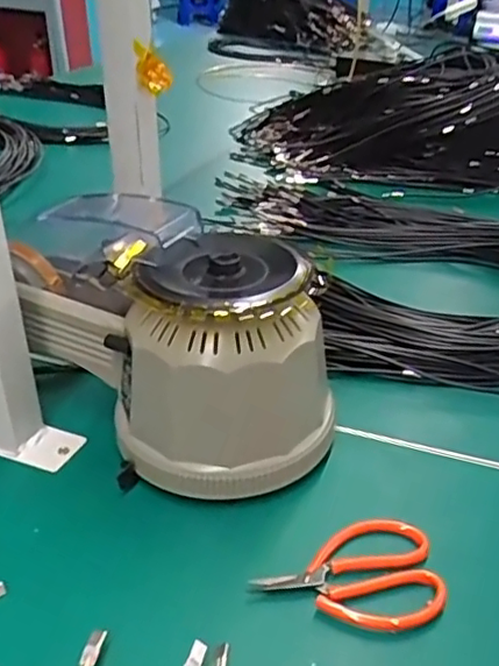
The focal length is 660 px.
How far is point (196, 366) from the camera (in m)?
0.418
